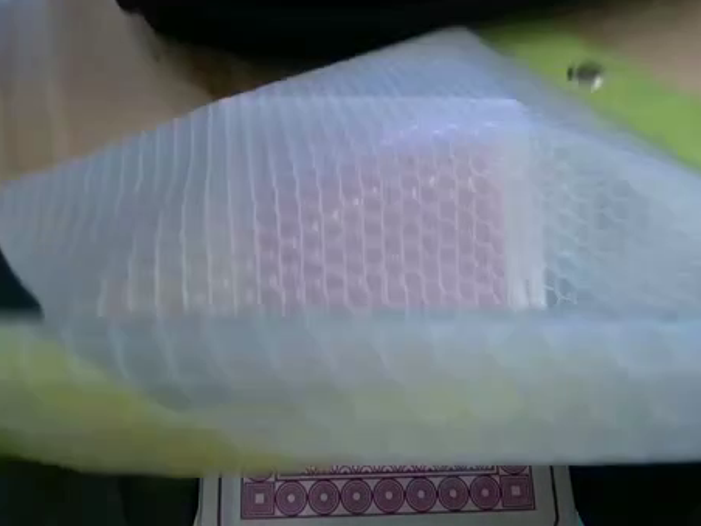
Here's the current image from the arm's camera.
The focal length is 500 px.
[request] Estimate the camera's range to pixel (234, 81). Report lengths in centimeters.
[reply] 24 centimeters
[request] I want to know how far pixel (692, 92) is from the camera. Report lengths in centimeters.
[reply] 19 centimeters
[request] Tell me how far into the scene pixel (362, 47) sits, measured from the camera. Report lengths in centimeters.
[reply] 21 centimeters
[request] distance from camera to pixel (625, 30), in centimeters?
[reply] 20 centimeters
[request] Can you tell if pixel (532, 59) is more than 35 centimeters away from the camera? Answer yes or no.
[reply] No
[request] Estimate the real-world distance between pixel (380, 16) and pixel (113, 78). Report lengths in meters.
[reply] 0.15 meters
